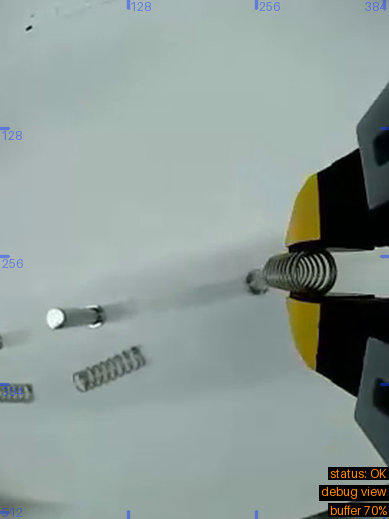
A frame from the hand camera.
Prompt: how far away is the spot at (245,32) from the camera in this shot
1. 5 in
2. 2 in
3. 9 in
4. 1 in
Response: 3

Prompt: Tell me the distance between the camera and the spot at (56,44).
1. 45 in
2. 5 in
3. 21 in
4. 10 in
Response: 4

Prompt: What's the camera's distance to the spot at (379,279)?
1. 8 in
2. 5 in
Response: 1

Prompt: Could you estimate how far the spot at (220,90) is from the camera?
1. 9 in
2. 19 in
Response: 1

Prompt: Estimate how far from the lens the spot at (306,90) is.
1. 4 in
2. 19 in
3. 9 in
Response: 3

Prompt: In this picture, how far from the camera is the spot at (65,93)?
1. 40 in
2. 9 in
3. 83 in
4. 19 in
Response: 2

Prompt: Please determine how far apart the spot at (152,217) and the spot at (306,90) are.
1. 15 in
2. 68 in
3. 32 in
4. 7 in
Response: 4

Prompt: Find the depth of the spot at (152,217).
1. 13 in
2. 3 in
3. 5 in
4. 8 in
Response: 4

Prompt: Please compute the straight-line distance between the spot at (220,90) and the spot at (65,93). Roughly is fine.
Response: 6 in

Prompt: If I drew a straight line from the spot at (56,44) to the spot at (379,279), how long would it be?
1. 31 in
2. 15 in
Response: 2

